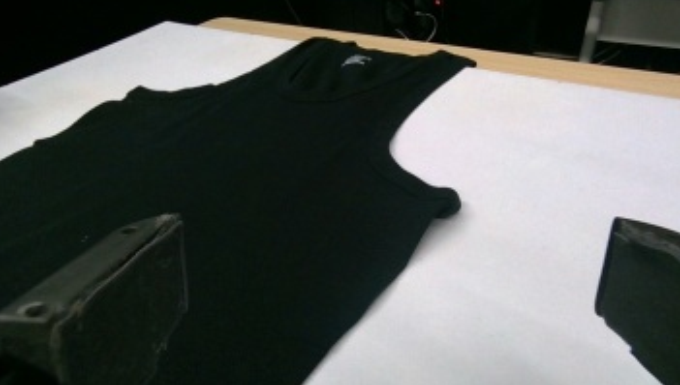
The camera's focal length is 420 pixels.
From the camera's viewpoint, is the surface at (653, 196) closer in than the surface at (632, 18)? Answer yes or no.
yes
From the camera's viewpoint, is the surface at (165, 57) closer in than the surface at (239, 103)? Answer yes or no.
no
From the camera's viewpoint, is the surface at (88, 76) closer in than the surface at (359, 144)? Answer yes or no.
no
Using depth, how far is the surface at (239, 103) from the surface at (225, 165)? (Unit: inches)
4.1 inches
Quick one: depth of the surface at (225, 165)? (Unit: inches)
12.8 inches
How far do you reckon the surface at (653, 196) is from the surface at (165, 57)? (Unit: inches)
21.7 inches
Compute the norm of the vector from the surface at (632, 18) to the surface at (88, 76). (Unit: inches)
60.7 inches
